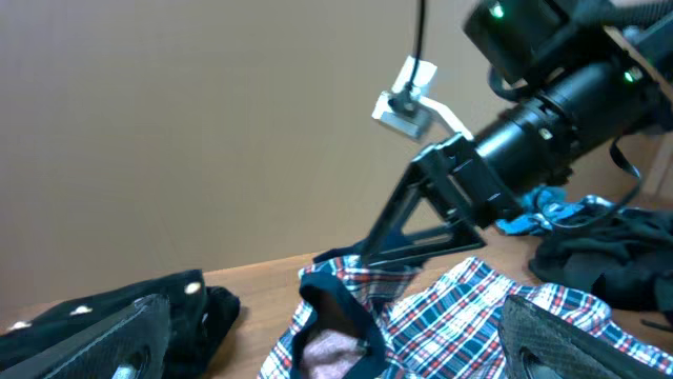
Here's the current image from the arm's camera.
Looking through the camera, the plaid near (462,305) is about 54.3 cm away.
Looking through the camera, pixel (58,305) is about 54.6 cm away.
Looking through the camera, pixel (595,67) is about 21.0 cm away.
